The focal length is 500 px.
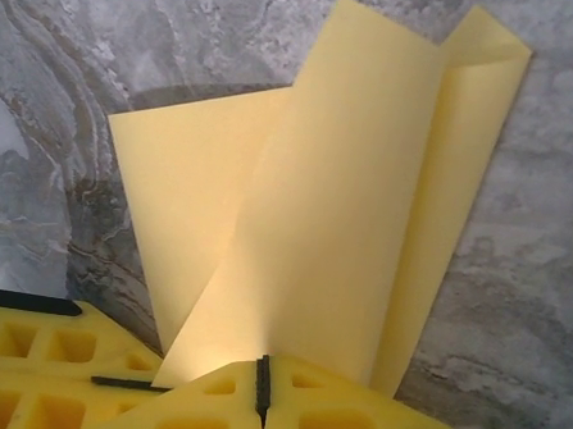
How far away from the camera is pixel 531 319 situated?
0.070 metres

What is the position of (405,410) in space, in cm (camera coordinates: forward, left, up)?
(7.2, -1.7, -2.7)

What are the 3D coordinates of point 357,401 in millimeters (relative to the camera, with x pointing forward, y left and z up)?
(75, -10, -27)

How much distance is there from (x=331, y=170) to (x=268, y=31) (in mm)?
25

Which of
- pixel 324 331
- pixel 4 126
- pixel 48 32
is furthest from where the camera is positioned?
pixel 4 126

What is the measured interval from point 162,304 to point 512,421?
0.074 metres

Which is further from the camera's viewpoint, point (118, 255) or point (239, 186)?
point (118, 255)

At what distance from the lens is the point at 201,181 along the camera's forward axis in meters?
0.097

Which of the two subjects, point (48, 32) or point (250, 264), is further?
point (48, 32)

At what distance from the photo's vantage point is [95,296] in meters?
0.137

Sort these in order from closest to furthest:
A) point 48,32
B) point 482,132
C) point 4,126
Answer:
point 482,132, point 48,32, point 4,126

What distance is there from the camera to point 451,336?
7.7 cm

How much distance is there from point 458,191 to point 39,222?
0.123 metres

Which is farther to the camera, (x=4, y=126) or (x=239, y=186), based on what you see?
(x=4, y=126)

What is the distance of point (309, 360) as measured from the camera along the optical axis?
91 millimetres

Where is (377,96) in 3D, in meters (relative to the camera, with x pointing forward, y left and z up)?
(0.071, -0.013, 0.017)

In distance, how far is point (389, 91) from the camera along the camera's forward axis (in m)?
0.070

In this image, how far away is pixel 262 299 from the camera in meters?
0.093

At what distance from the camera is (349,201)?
78 mm

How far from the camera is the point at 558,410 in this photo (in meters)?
0.071

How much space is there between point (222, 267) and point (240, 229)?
0.034 feet
